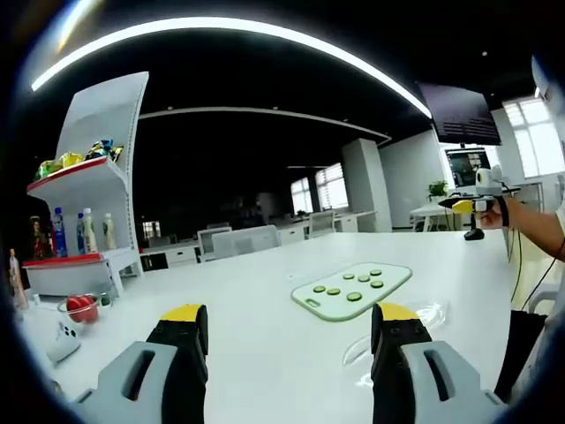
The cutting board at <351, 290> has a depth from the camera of 15.1 inches.
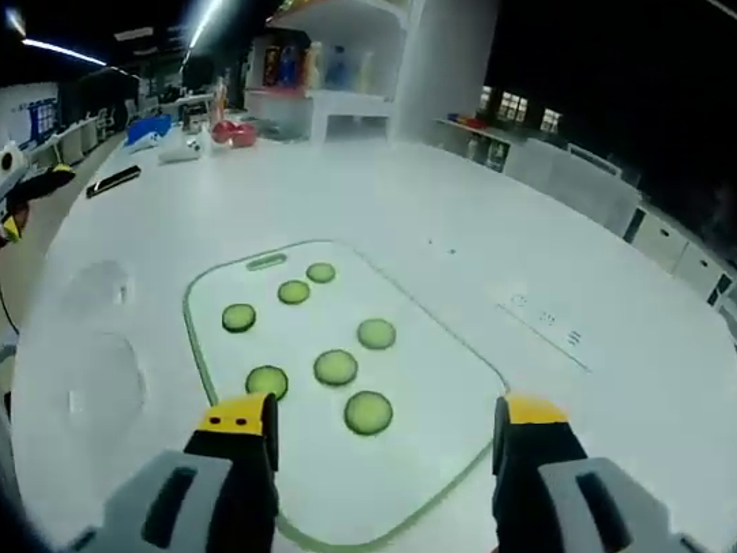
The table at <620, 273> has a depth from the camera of 16.1 inches.
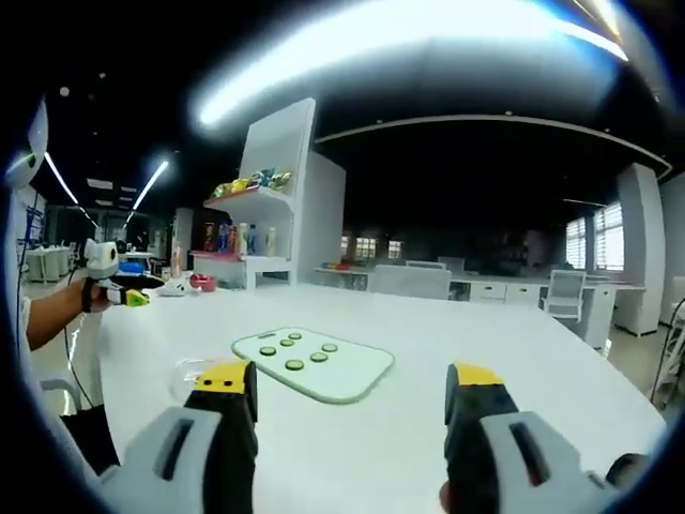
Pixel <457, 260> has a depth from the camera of 128.9 inches.
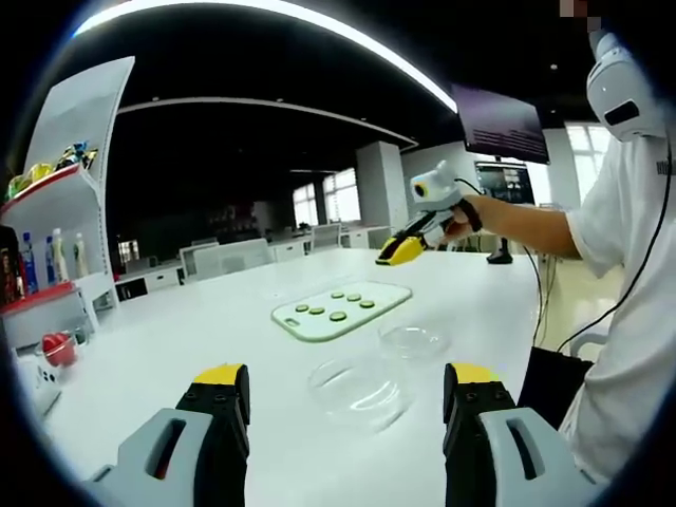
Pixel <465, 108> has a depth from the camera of 27.7 inches.
